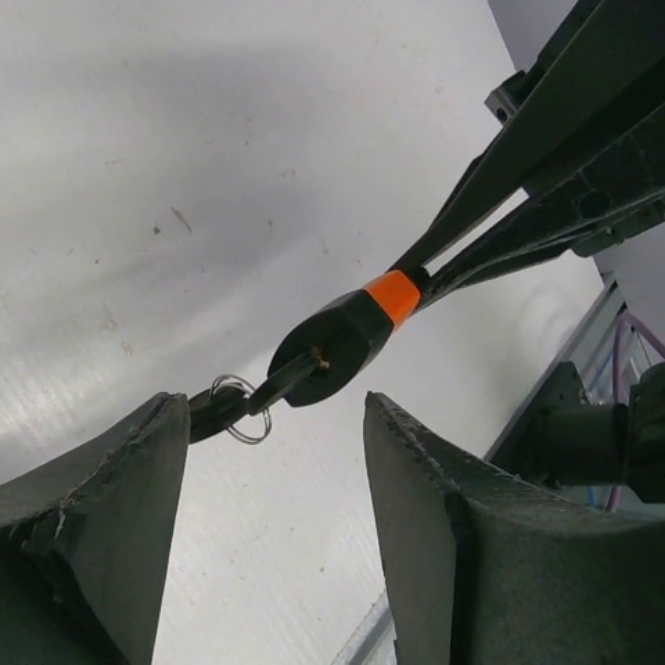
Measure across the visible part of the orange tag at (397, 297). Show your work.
Actual span ≈ 1.5 cm
Opposite edges: (381, 277), (411, 313)
Apparent span = √((411 − 381)² + (313 − 277)²) = 47 px
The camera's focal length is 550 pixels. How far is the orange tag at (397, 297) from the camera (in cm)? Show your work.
Depth = focal length × actual span / apparent span = 550 × 1.5 / 47 = 17.6 cm
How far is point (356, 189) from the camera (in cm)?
36.2
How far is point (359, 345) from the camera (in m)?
0.16
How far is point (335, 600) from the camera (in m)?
0.28
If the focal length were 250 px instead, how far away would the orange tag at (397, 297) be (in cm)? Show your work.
Depth = focal length × actual span / apparent span = 250 × 1.5 / 47 = 8.0 cm
